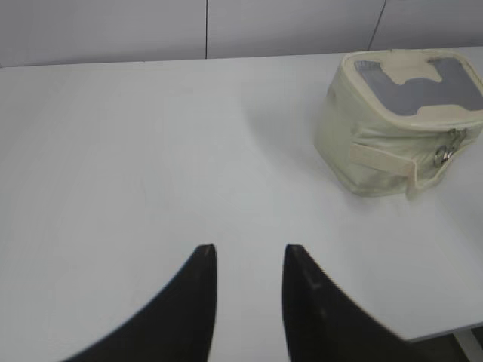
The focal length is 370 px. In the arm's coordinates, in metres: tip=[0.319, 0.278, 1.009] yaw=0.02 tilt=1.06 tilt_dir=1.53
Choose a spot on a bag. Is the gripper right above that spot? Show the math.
Bag: at (400, 121)
Spot straight below the gripper: below the image
Gap right in the image ~ 0.177 m
Gap up in the image ~ 0.241 m
Image right, in the arm's axes = (cos(yaw), sin(yaw)) = (cos(0.02), sin(0.02)) = (1.000, 0.020)
Image up, in the arm's axes = (-sin(yaw), cos(yaw)) = (-0.020, 1.000)
Move = gap right * image right + gap up * image up = 0.177 * (1.000, 0.020) + 0.241 * (-0.020, 1.000) = (0.172, 0.245) m
Target = tip + move = (0.319, 0.278) + (0.172, 0.245) = (0.491, 0.523) m
Length of the move = sqrt(0.172**2 + 0.245**2) = 0.299 m
Lined up (within 0.02 m)? 0.299 >= 0.02, so no
